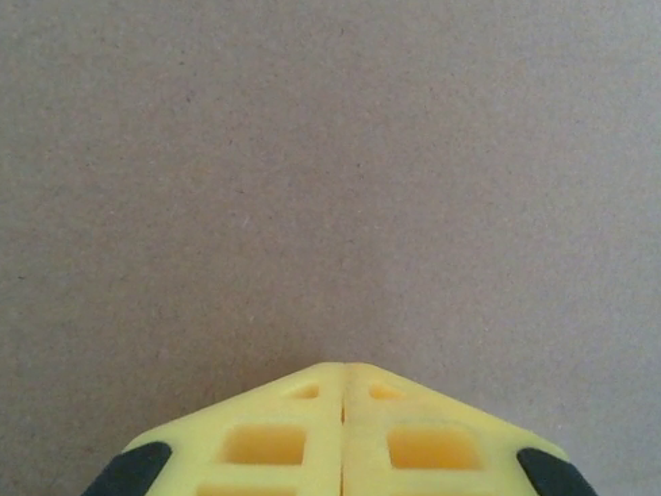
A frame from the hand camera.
Q: Which is at a greater distance from the camera, the surface at (599, 37) or the surface at (181, 316)?
A: the surface at (599, 37)
Q: Please estimate how far the surface at (181, 316) lies from the surface at (210, 249).
A: About 12 millimeters.
Q: How far is the surface at (33, 308) from me, looking through this camera?
A: Its depth is about 78 millimeters.
Q: How far away does the surface at (45, 157) sit from the point where this was shot?
A: Around 77 millimeters.
Q: Quick check: how far is the surface at (164, 156) from the surface at (45, 157)?
A: roughly 17 millimeters
Q: does the surface at (298, 39) sit further than 40 millimeters away from the lens
Answer yes or no.
A: Yes
Q: What's the z-distance of the surface at (164, 156) from the camera?
A: The surface at (164, 156) sits about 83 millimeters away.
Q: From this vantage point, how far off is the surface at (210, 249)?
A: 87 millimeters, roughly.
